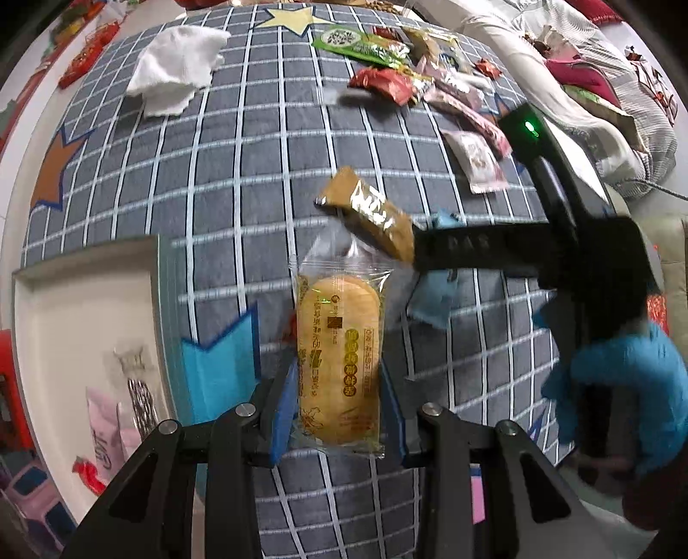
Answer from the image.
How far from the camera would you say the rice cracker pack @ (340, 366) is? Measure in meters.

It's 0.109 meters away.

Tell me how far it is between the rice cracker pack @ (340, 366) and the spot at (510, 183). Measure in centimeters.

Somewhere around 30.6 centimeters.

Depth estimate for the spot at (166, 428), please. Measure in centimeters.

Approximately 6.2 centimeters.

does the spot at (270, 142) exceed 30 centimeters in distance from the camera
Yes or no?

no

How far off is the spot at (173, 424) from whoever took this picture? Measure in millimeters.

Approximately 65 millimeters.

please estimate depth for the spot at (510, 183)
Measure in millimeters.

Approximately 256 millimeters.

